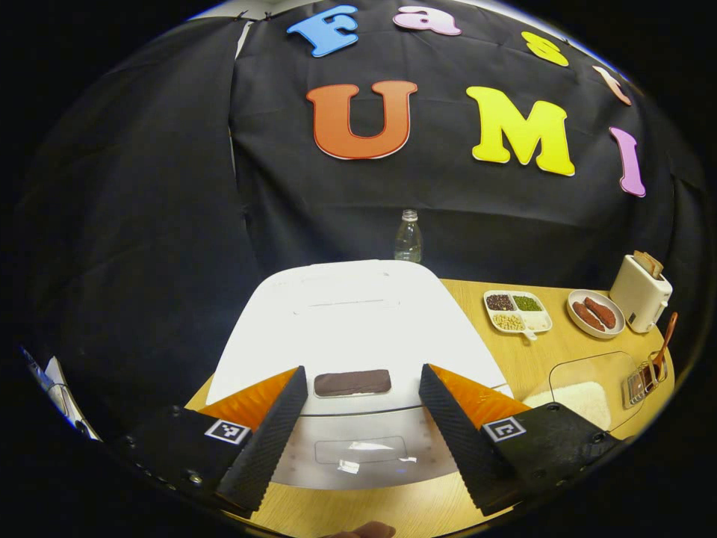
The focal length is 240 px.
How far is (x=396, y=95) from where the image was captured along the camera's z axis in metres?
0.468

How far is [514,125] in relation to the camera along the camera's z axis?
0.424 m

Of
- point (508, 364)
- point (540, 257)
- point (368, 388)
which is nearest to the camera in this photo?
point (368, 388)

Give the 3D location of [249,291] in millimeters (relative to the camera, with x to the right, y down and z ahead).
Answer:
(-355, 80, 719)

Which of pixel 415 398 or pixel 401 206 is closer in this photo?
pixel 415 398

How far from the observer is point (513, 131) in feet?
1.421

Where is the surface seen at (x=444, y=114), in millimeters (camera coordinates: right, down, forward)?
(217, -461, 470)

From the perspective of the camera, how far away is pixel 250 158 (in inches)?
23.94

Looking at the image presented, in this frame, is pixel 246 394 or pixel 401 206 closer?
pixel 246 394

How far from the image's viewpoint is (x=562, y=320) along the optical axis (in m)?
0.382

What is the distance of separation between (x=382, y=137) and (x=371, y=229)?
0.969 ft

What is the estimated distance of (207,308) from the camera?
60.3cm

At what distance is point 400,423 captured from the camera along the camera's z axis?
4.82 inches

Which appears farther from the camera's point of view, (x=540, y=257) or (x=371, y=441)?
(x=540, y=257)

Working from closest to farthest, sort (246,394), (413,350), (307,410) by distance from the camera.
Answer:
1. (246,394)
2. (307,410)
3. (413,350)

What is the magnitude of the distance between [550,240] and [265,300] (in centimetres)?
73.8

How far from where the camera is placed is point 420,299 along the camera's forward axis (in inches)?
10.19

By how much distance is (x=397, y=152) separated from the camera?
0.549 m

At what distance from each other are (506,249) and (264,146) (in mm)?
790

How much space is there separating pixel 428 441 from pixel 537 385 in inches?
11.72

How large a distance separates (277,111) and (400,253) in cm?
59.6

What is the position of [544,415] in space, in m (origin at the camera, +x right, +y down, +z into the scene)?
(0.076, 0.069, 0.056)

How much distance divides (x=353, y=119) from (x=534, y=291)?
71.1 cm
